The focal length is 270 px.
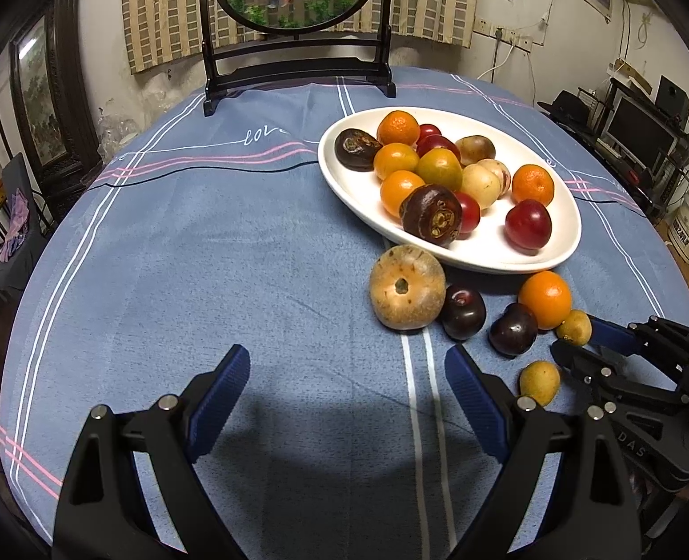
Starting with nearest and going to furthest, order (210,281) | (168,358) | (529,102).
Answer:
(168,358)
(210,281)
(529,102)

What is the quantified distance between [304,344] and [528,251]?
0.599ft

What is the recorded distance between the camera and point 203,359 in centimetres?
13.9

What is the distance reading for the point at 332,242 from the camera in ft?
0.623

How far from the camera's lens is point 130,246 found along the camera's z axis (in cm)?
18.8

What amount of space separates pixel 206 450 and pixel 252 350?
82 mm

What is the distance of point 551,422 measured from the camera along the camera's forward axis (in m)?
0.057

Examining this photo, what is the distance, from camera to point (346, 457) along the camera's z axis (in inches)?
4.43

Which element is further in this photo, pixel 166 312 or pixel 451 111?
pixel 451 111

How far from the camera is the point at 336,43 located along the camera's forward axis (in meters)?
0.373

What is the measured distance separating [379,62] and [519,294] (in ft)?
1.693

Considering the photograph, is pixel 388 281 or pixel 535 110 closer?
pixel 388 281

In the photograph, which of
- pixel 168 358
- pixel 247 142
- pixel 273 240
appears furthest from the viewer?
pixel 247 142

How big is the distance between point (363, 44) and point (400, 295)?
1.700 feet

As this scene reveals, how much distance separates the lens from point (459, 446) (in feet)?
0.373

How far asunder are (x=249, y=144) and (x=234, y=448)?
0.998 ft

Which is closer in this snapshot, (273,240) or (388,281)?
(388,281)

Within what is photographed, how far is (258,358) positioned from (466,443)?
0.122 metres

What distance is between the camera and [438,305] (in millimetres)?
137

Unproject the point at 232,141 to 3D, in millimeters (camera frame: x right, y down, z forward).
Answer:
(-142, -173, 291)

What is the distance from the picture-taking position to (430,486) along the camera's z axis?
0.101 meters

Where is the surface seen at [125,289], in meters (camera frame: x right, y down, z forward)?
(-0.172, 0.009, 0.163)

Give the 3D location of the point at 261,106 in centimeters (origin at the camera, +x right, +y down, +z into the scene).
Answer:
(-13.5, -27.8, 36.2)
